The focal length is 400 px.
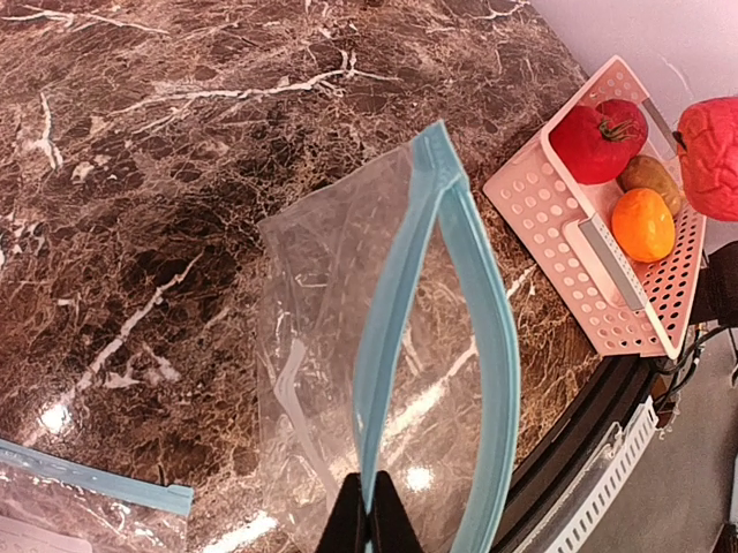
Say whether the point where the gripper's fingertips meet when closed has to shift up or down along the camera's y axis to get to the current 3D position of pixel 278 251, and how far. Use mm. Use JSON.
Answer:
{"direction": "up", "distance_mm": 70}

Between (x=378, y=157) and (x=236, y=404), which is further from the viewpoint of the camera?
(x=378, y=157)

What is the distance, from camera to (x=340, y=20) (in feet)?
1.00

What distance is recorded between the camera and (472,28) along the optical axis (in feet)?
1.22

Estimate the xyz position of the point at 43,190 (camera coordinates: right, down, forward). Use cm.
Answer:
(-19.6, -5.4, 18.7)

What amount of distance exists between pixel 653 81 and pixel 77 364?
2.389ft

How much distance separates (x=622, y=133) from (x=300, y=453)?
384 mm

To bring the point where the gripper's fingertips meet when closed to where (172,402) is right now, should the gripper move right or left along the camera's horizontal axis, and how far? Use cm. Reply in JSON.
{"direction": "left", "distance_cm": 10.4}

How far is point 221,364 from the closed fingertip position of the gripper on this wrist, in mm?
139

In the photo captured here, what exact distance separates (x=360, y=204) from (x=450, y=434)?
166 millimetres

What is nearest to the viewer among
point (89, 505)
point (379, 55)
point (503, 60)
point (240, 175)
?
point (89, 505)

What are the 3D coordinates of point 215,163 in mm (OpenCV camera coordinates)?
(-91, -73, 232)

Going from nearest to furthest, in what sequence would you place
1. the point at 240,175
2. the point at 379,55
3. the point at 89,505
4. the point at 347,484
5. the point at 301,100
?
the point at 347,484, the point at 89,505, the point at 240,175, the point at 301,100, the point at 379,55

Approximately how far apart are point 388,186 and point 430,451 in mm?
182

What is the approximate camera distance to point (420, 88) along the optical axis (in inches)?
12.32

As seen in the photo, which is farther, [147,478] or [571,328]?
[571,328]

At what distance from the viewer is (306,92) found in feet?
0.89

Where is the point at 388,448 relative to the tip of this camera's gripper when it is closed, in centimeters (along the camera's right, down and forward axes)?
(1.5, 5.1, 13.5)

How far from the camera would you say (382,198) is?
268 mm

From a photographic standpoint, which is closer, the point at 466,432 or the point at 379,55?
the point at 466,432

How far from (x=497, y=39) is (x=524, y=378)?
0.37 m

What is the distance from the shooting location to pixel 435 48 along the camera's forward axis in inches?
13.25

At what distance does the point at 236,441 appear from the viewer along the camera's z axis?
19.9 centimetres

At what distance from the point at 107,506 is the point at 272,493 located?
0.316ft

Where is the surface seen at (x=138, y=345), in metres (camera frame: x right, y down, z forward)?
(-0.121, 0.037, 0.192)

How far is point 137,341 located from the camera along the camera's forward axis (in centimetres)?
19.2

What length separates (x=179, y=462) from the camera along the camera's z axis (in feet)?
0.60
